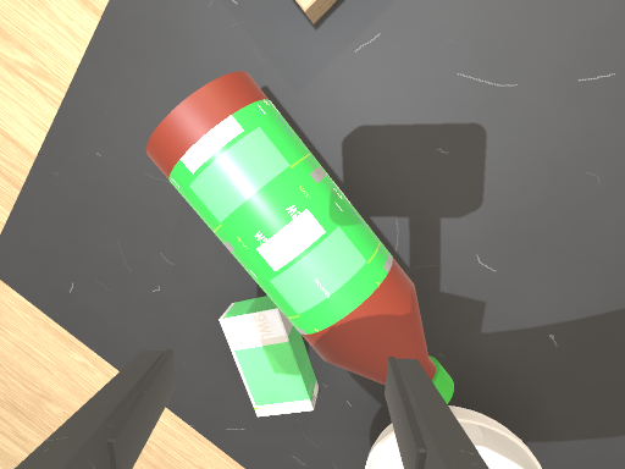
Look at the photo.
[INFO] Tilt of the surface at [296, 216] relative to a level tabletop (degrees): 29°
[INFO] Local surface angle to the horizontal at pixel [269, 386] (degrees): 0°
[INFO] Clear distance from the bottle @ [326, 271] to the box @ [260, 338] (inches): 0.4 inches
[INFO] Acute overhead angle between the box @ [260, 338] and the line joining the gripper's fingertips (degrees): 71°
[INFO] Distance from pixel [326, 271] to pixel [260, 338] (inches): 3.3 inches
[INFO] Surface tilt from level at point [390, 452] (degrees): 47°
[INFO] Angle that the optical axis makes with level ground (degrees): 70°
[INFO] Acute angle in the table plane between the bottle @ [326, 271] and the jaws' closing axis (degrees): 49°
